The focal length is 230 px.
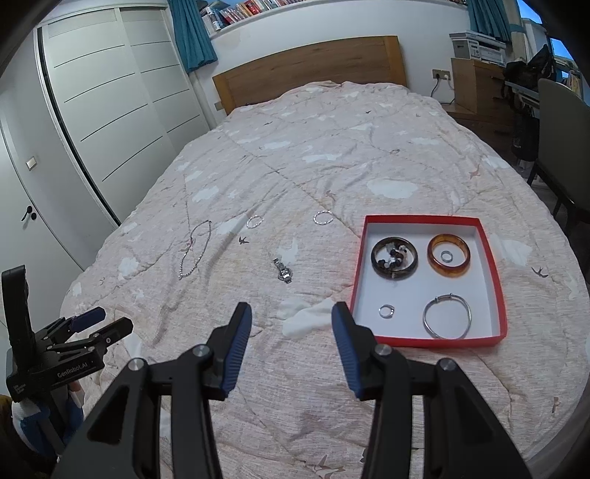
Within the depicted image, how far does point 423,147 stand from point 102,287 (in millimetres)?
1059

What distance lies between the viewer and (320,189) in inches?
19.64

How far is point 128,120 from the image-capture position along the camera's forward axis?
39.94 inches

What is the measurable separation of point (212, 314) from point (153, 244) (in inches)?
13.33

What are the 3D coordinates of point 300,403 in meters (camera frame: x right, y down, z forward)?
(0.010, 0.177, 0.214)

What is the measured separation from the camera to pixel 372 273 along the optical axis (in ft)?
1.05

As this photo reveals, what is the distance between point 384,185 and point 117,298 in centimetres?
70.0

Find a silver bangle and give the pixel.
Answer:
(447, 318)

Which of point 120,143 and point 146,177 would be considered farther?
point 146,177

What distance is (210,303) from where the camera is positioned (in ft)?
1.19

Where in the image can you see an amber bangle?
(449,255)

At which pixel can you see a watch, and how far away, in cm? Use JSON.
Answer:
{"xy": [283, 271], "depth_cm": 36.7}

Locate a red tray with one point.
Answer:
[494, 273]

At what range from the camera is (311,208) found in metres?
0.46

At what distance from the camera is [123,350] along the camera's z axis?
329 mm

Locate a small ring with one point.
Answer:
[386, 311]

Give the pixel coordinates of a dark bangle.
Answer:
(394,257)

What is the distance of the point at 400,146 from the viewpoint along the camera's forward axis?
0.59 metres

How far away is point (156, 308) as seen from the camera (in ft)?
1.28

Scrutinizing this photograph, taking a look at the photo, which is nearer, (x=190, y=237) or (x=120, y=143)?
(x=190, y=237)

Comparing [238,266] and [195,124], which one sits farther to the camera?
[195,124]

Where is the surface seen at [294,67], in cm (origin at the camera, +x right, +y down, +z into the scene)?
(1.7, -141.7, 135.6)

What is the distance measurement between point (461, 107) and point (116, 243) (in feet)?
7.50
